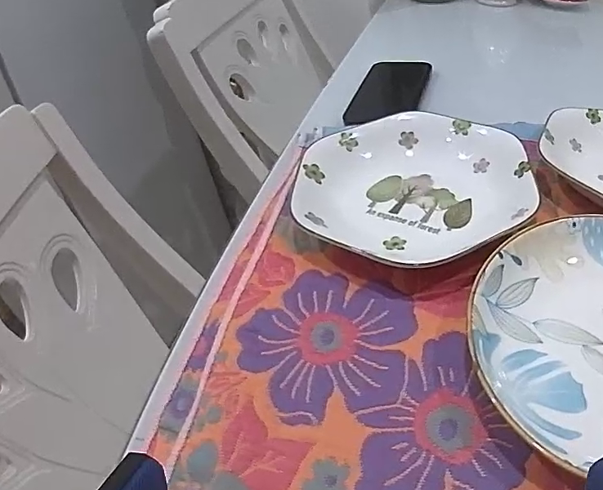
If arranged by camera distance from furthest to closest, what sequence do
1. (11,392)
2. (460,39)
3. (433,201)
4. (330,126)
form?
(460,39) → (330,126) → (433,201) → (11,392)

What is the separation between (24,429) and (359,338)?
258mm

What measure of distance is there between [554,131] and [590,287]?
0.566ft

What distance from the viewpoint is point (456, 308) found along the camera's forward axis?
0.311 metres

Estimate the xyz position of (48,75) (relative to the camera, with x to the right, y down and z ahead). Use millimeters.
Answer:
(-499, -341, 857)

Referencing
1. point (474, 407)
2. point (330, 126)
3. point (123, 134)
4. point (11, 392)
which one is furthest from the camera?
point (123, 134)

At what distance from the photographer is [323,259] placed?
36.8 cm

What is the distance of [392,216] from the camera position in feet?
1.255

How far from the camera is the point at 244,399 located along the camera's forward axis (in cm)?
28.7

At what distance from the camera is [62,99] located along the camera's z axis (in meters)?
0.901

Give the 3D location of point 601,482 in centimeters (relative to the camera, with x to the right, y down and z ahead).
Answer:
(6.4, 5.0, 8.4)

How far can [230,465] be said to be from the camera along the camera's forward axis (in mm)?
258

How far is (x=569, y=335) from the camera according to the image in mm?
270

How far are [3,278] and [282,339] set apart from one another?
220mm

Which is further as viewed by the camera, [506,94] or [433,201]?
[506,94]

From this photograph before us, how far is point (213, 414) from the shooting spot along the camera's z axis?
283 millimetres

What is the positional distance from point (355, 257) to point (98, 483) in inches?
10.81

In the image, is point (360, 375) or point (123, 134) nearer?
point (360, 375)

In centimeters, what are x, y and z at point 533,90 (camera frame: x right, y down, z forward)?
(26.8, -19.4, 53.7)

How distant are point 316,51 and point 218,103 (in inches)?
12.49

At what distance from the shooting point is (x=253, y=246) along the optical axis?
39.9cm

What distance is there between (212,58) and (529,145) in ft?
1.192

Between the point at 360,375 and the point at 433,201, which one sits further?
the point at 433,201
